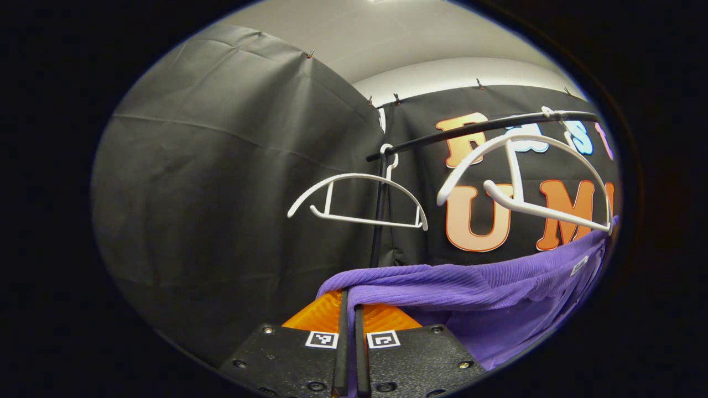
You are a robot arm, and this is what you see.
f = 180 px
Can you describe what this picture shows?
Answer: A gripper holds a purple ribbed garment near two white hangers on a dark rail, with black sheeting and colorful letters behind.
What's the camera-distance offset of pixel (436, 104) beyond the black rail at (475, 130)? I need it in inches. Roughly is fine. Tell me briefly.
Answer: 21 in behind.
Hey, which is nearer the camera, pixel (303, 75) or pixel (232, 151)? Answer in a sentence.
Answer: Pixel (232, 151) is in front.
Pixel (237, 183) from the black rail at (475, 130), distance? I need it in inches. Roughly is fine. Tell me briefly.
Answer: Just about 19 in.
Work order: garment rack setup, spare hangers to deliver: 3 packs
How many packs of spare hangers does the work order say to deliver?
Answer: 3 packs
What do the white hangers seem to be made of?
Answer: They look like they are made of plastic.
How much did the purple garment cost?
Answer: The photo doesn't show its price, so I can't tell.
